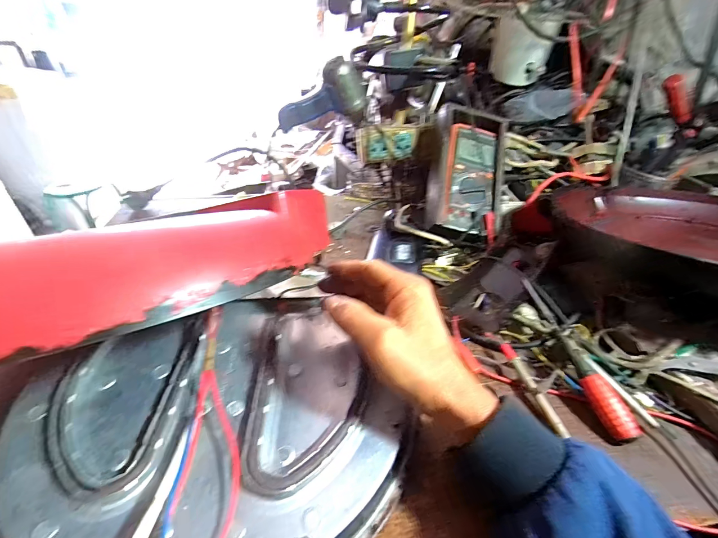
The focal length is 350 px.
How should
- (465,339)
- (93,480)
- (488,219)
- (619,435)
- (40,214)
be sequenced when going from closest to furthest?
(93,480)
(619,435)
(465,339)
(488,219)
(40,214)

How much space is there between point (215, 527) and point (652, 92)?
1.037 m

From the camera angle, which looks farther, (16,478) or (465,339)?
(465,339)

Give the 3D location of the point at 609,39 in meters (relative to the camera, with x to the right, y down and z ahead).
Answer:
(0.484, -0.444, 0.675)

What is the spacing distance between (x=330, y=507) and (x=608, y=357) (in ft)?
0.991

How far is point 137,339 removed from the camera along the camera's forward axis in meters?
0.330

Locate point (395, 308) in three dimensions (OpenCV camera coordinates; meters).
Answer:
(0.026, 0.028, 0.253)

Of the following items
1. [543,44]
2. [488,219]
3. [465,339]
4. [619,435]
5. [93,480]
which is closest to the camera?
[93,480]

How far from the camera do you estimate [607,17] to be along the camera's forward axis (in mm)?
579

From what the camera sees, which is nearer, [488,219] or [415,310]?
[415,310]

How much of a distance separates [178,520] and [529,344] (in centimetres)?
33.7

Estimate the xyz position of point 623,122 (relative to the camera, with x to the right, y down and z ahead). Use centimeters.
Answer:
(47.1, -26.1, 62.1)

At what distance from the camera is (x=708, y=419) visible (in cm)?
30.5

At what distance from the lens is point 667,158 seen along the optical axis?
559mm

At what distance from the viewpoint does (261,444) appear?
9.72 inches

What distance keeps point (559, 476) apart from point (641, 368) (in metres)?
0.211

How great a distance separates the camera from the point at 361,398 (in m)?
0.281

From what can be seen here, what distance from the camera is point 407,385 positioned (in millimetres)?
231

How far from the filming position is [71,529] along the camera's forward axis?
20.9 centimetres

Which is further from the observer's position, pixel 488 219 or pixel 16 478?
pixel 488 219

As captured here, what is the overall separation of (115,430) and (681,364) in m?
0.487

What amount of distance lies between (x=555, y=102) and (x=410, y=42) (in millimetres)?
346

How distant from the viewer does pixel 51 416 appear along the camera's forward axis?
0.257m
